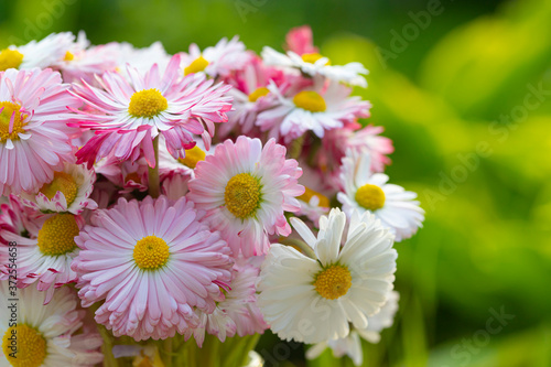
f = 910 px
The distance from the camera to the yellow pollen disc near (242, 195) comes out to 202 mm.
The direct distance between the yellow pollen disc near (242, 195) and the white daisy flower near (327, 279) works out to 27 mm.
The green stem near (154, 172) has a depth from the camera of 205 mm.
The photo places the flower head near (149, 112) at a depth of 201 mm.
Straight-line distance, the pink daisy flower near (150, 267) to the green stem near (154, 172): 23 mm.
Taking depth into account, the surface at (86, 231) and the flower head near (149, 112) are 29 mm apart.
Comparing the pink daisy flower near (150, 267) and the surface at (331, 176), the smaller distance from the camera belongs to the pink daisy flower near (150, 267).
